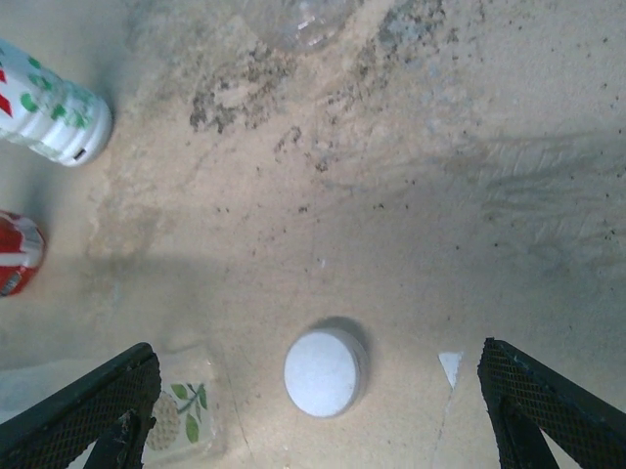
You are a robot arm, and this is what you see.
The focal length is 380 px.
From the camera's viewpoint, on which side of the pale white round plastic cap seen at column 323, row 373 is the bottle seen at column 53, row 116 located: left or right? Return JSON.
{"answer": "left"}

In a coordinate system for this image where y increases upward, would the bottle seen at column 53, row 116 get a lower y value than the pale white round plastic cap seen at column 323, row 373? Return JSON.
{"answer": "no"}

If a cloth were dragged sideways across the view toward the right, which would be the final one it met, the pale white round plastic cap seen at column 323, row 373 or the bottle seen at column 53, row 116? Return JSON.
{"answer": "the pale white round plastic cap"}

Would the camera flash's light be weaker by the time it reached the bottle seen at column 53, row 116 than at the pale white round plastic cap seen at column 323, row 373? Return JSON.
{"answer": "yes"}

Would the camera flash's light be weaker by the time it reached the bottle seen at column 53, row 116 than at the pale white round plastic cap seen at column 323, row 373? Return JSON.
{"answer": "yes"}

